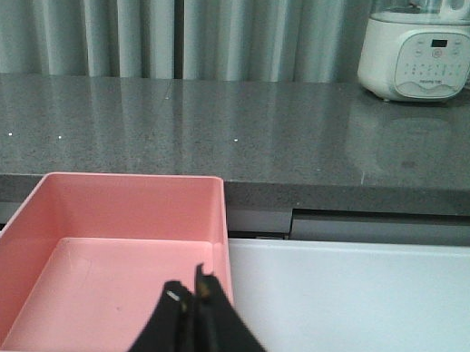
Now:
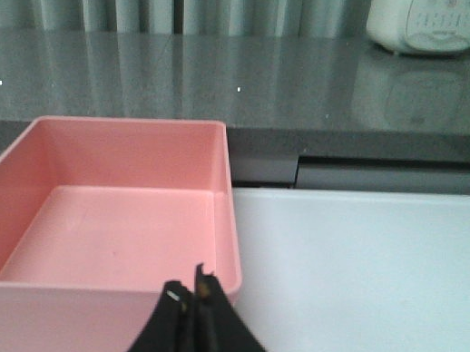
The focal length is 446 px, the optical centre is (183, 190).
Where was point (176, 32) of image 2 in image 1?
[176, 77]
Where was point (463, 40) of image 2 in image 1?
[449, 88]
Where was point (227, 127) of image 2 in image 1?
[224, 181]
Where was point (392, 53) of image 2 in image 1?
[382, 99]
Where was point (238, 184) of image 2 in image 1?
[234, 235]
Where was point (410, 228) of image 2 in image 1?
[399, 279]
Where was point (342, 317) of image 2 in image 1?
out of view
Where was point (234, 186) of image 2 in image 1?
[231, 237]
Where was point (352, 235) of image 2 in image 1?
[344, 287]
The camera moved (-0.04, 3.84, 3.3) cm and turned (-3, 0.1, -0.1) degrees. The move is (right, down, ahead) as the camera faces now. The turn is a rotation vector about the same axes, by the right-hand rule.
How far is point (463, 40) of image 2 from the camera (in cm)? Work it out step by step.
In image 1: (449, 88)
Lens distortion: small
Corrected for the turn = (449, 88) rotated by (3, -0.1, 0.1) degrees = (452, 64)
Shift in y = 64 − 40 = 24 px
Pixels from centre = 64 − 190 = -126 px
Depth = (focal length × move down − pixels from centre × move ahead) / shift = (446 × 3.84 − (-126) × 3.3) / 24 = (1712.64 − (-415.8)) / 24 = 2128.44 / 24 = 88.7 cm
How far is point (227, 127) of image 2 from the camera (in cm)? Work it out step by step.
In image 1: (224, 181)
Lens distortion: small
Corrected for the turn = (224, 181) rotated by (3, -0.1, 0.1) degrees = (223, 158)
Shift in y = 158 − 127 = 31 px
Pixels from centre = 158 − 190 = -32 px
Depth = (focal length × move down − pixels from centre × move ahead) / shift = (446 × 3.84 − (-32) × 3.3) / 31 = (1712.64 − (-105.6)) / 31 = 1818.24 / 31 = 58.7 cm
